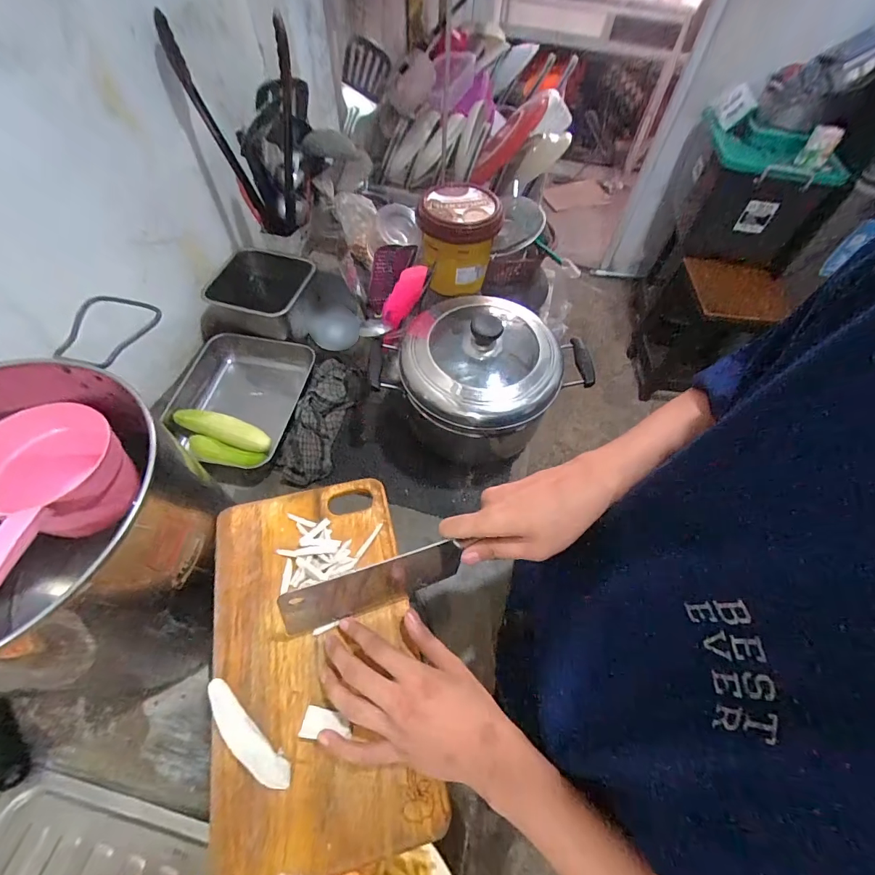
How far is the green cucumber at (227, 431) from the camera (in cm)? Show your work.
Endpoints: (174, 412), (271, 444)
Physical span ~ 16.0 cm
Apparent span = sqrt((271 - 174)**2 + (444 - 412)**2) = 102 px
Focal length ~ 410 px
Distance = focal length * physical span / apparent span = 410 * 16.0 / 102 = 64.3 cm
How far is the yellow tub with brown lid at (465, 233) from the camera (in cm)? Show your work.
Endpoints: (459, 183), (459, 296)
Physical span ~ 18.2 cm
Apparent span = 296 - 183 = 113 px
Distance = focal length * physical span / apparent span = 410 * 18.2 / 113 = 66.0 cm
